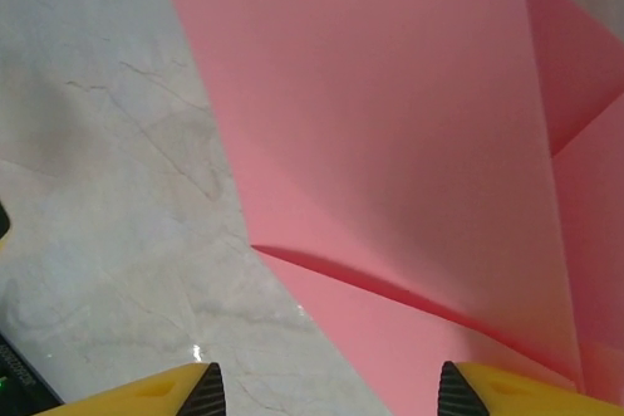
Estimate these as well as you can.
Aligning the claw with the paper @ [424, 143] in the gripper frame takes 2.0 cm right and 3.8 cm up.
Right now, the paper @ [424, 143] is 5.2 cm from the gripper tips.
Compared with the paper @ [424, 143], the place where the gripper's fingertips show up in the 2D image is lower.
